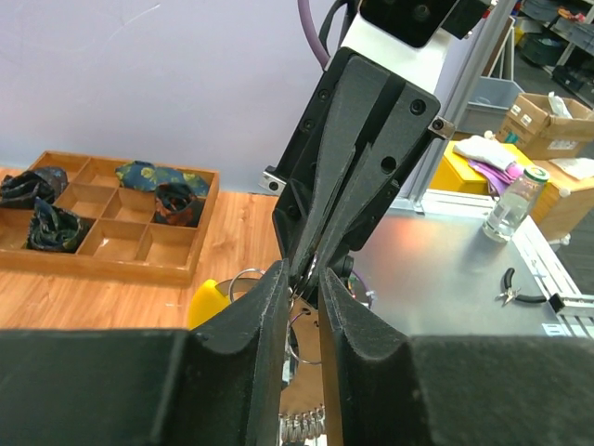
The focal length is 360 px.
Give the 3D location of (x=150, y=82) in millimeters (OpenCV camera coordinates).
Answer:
(-289, -273, 683)

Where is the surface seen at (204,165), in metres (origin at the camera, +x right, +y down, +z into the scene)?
(-0.219, -0.135, 0.811)

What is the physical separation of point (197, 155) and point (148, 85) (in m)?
0.169

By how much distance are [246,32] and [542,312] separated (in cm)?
74.1

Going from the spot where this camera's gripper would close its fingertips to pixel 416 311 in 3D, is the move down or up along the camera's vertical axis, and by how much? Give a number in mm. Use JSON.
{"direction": "down", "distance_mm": 130}

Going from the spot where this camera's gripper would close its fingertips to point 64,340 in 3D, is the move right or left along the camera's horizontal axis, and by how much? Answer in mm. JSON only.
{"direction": "left", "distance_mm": 22}

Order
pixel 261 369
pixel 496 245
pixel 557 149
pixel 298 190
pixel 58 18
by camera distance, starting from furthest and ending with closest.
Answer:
1. pixel 557 149
2. pixel 496 245
3. pixel 58 18
4. pixel 298 190
5. pixel 261 369

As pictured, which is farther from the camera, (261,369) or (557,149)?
(557,149)

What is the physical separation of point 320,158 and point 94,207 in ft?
2.152

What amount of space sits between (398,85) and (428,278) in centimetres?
57.2

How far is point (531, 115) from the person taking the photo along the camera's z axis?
1424 mm

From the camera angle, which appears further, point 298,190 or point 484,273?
point 484,273

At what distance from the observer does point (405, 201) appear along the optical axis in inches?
33.60

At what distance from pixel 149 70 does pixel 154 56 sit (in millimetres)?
29

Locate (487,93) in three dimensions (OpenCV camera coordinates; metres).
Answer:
(1.115, -0.800, 2.165)

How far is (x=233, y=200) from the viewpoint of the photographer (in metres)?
0.771

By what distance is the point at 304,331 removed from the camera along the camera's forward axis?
6.12 inches

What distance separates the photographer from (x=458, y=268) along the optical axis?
28.49 inches

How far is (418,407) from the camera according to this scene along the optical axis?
32mm

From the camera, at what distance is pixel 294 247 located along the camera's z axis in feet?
0.558

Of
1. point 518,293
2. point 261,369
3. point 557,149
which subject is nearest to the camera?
point 261,369

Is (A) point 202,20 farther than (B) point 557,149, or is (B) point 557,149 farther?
(B) point 557,149

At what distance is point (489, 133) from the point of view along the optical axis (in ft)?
5.126

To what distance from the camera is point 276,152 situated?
2.599 feet

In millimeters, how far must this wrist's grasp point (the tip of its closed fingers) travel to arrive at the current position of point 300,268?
6

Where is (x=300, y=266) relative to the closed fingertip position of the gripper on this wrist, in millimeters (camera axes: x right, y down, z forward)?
(0, -1, 6)

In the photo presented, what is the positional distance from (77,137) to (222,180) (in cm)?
31.2
